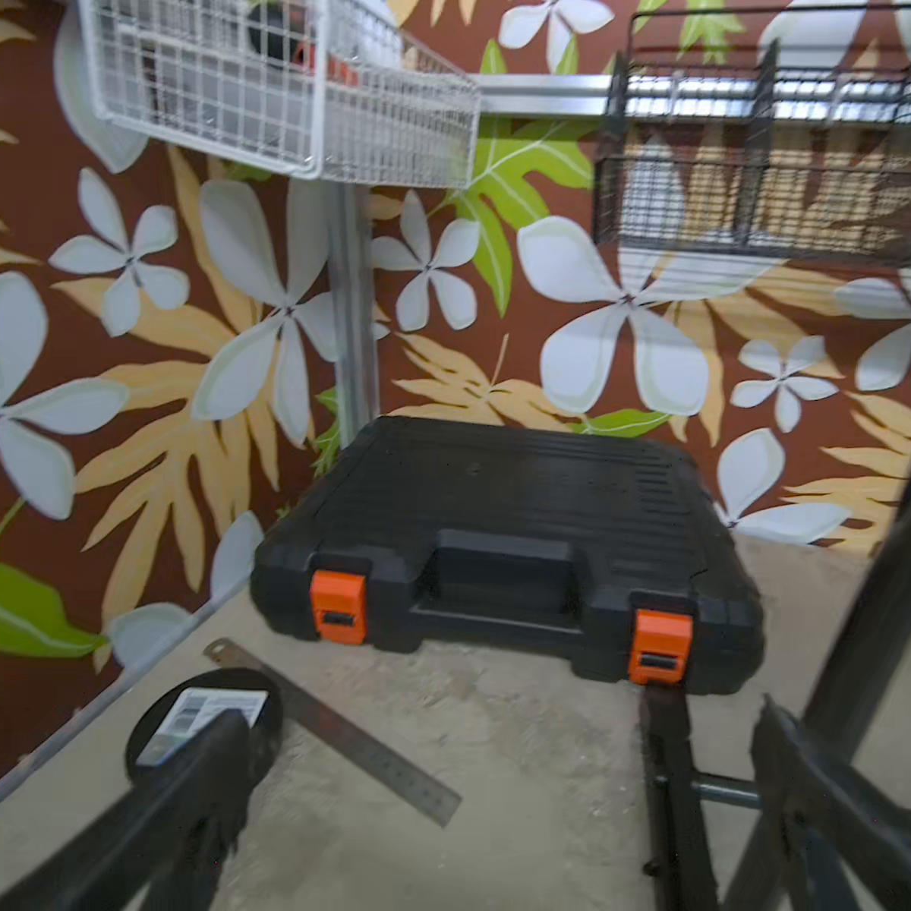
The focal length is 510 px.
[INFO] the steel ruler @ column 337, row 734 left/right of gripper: left
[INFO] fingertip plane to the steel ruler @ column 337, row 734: 5.9 inches
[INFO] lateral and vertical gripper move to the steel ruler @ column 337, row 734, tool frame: 4.3 inches to the left, 8.3 inches down
